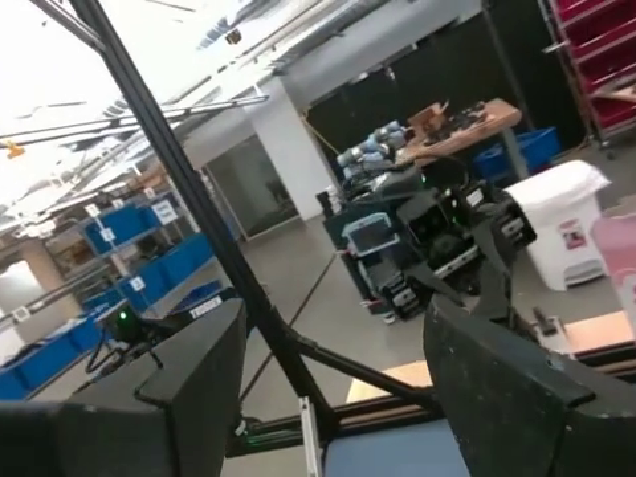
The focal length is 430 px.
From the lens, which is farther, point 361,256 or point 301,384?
point 361,256

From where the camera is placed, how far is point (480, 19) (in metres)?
4.159

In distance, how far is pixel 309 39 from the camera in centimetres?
504.4

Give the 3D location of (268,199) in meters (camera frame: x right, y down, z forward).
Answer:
(-0.669, -0.518, 5.643)

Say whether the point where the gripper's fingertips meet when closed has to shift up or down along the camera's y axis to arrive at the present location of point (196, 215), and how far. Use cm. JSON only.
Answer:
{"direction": "up", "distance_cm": 5.9}

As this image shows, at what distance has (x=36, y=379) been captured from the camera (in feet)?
9.031

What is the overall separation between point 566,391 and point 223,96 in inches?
224.86

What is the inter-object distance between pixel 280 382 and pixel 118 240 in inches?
71.80

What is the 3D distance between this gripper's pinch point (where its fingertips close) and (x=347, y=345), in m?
2.939

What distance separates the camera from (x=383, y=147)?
2.933 metres

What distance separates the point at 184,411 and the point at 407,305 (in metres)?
0.480

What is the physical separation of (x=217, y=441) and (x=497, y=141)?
407.9 cm

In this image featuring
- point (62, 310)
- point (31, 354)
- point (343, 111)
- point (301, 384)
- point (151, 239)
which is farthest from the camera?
point (343, 111)

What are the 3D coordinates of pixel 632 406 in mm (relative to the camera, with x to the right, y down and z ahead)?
(41, 22, 58)

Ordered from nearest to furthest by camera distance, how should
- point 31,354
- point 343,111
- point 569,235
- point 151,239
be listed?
point 569,235 → point 31,354 → point 151,239 → point 343,111

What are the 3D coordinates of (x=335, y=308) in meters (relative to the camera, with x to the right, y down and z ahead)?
(0.145, 0.594, 3.671)

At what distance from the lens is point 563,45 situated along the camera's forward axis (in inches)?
149.22

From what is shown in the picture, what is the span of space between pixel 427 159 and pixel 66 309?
2970 millimetres

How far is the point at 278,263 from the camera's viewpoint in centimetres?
540.0

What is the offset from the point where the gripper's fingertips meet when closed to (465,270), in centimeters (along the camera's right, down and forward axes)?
(16.7, 1.9, 39.8)

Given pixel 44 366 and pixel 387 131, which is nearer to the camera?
pixel 44 366

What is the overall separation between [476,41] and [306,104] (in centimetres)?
204.9

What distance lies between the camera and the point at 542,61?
4023 millimetres

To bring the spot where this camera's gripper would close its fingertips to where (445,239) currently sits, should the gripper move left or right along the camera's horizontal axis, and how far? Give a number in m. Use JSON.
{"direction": "right", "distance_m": 0.146}

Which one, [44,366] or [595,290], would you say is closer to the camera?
[595,290]

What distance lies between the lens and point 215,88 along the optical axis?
5190 mm

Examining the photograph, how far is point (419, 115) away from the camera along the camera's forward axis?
3183 millimetres
